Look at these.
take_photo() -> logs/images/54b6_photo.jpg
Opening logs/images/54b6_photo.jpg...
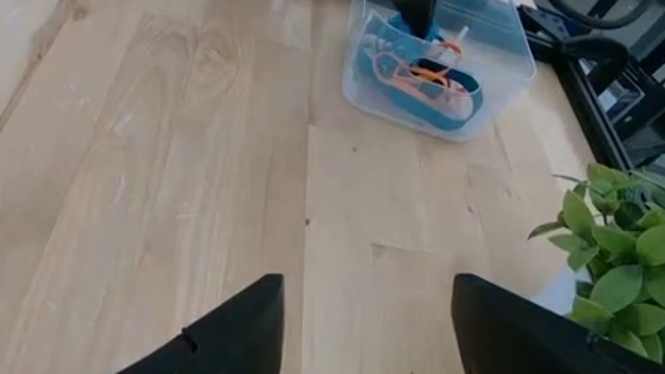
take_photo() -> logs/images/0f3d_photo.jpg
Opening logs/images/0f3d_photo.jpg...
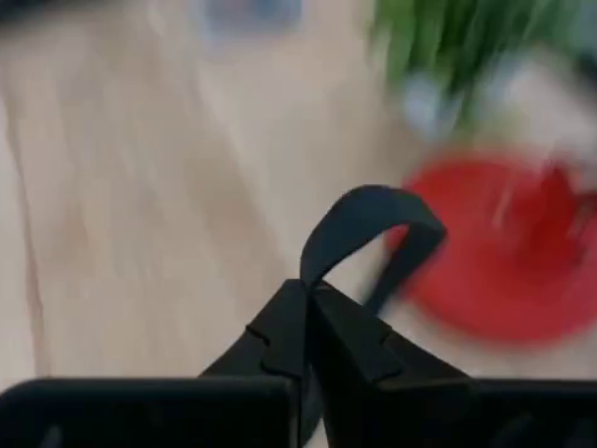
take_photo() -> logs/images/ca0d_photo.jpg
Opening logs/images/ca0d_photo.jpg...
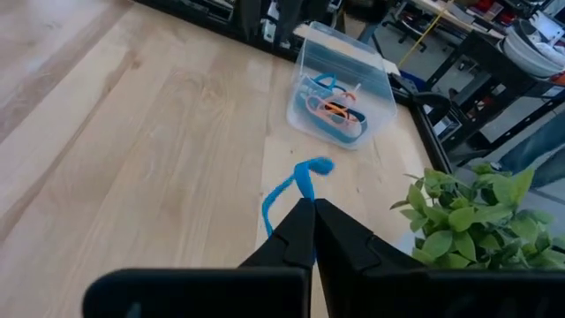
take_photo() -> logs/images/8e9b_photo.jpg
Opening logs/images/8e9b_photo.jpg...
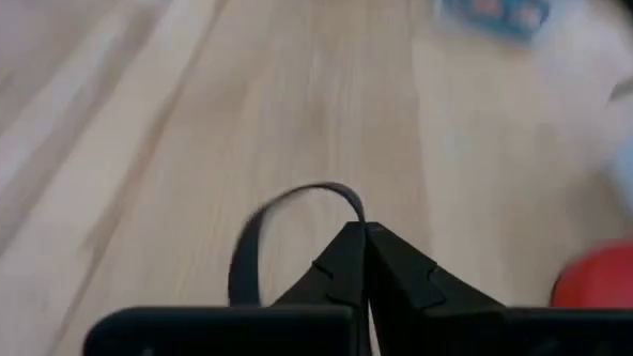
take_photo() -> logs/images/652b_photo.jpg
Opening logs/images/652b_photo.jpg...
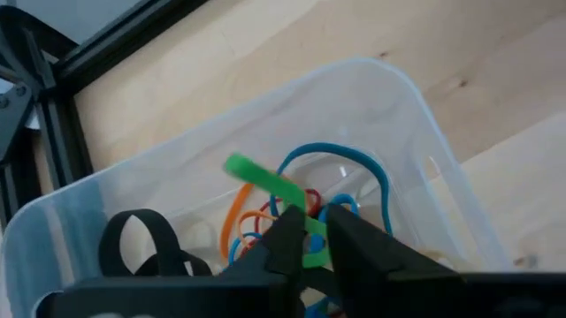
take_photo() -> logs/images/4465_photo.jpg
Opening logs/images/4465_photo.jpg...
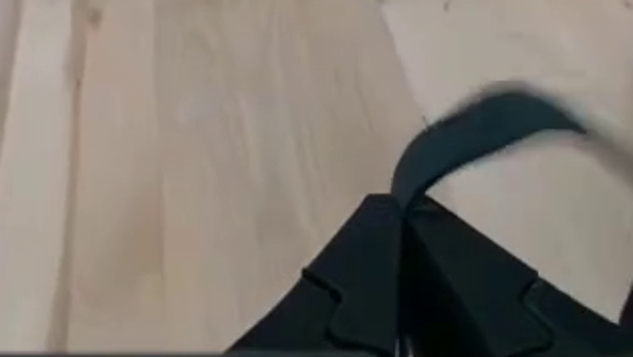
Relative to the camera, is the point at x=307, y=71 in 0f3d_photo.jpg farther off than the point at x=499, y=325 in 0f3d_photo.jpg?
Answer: Yes.
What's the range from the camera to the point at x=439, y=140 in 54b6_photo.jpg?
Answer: Somewhere near 0.413 meters.
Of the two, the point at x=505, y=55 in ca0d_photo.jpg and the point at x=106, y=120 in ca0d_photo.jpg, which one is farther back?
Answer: The point at x=505, y=55 in ca0d_photo.jpg is farther.
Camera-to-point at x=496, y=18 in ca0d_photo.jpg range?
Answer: Maybe 2.173 meters.
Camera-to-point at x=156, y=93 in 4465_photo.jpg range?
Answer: Looks like 0.376 meters.
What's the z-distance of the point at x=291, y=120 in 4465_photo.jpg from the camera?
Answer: Somewhere near 0.349 meters.
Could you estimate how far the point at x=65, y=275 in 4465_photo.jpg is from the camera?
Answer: Estimated at 0.322 meters.
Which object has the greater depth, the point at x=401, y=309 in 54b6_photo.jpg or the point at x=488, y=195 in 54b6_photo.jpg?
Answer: I think the point at x=488, y=195 in 54b6_photo.jpg.
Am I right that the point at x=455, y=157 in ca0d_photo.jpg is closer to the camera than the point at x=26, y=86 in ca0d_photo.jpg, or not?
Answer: No.
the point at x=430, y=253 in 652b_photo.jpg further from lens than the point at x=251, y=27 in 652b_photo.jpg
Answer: No.
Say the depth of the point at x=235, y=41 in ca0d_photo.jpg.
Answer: Around 0.485 meters.
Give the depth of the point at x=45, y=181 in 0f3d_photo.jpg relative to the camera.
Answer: That's 0.351 meters.
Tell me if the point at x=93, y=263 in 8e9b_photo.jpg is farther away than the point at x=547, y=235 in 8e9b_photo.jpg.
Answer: No.
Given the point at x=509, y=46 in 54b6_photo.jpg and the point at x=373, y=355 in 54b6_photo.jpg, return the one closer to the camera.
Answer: The point at x=373, y=355 in 54b6_photo.jpg, it seems.
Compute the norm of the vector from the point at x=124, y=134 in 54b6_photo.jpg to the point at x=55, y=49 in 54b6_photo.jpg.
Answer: Somewhere around 0.086 meters.
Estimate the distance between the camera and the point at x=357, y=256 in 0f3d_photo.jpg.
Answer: Around 0.301 meters.
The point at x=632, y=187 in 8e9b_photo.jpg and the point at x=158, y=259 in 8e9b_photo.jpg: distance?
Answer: Roughly 0.324 meters in a straight line.
